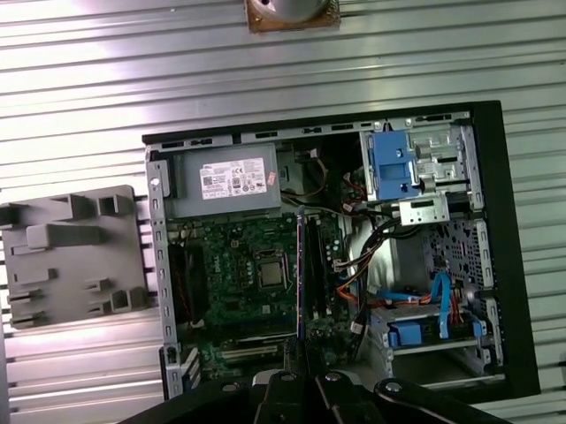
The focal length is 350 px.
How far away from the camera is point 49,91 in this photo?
0.587m

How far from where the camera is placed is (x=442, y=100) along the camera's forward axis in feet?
1.968

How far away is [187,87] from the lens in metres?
0.590

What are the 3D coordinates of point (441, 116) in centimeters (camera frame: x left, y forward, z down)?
(-19.6, 42.7, -12.4)

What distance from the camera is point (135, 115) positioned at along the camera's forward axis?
0.585 m

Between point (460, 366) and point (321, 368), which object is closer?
point (321, 368)

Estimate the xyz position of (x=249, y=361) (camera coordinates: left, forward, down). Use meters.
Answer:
(0.051, 0.553, 0.230)

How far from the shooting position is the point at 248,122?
59.0cm

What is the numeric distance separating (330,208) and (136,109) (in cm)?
36.3

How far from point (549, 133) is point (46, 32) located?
2.893 feet

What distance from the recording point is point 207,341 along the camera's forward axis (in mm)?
542

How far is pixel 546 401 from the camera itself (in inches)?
22.61

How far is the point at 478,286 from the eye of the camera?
45.4 cm

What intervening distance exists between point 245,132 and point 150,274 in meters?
0.304

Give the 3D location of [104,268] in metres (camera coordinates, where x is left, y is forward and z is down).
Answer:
(0.288, 0.568, 0.085)

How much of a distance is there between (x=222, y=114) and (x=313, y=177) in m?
0.186

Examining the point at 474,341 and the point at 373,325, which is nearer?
the point at 474,341

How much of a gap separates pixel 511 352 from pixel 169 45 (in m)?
0.677

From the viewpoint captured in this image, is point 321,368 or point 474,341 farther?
point 474,341

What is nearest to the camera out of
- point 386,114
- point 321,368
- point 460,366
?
point 321,368

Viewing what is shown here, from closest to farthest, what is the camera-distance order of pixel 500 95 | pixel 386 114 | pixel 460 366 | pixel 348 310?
pixel 386 114 < pixel 460 366 < pixel 348 310 < pixel 500 95

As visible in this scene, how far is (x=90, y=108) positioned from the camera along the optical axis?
1.920 ft

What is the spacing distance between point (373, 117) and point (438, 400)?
37.2cm
